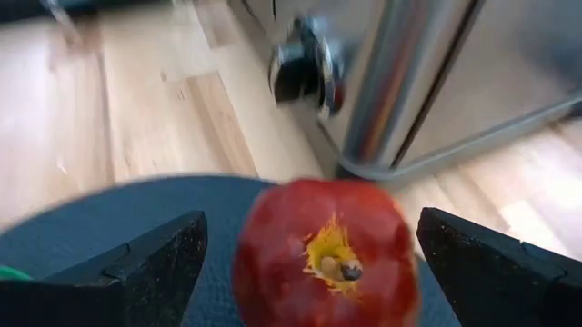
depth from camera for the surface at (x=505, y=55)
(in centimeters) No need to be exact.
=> 12 centimeters
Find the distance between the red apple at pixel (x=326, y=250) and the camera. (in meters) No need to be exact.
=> 0.09 meters
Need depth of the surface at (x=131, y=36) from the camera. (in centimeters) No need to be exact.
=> 28 centimeters
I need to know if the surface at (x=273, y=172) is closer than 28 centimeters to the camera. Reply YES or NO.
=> YES
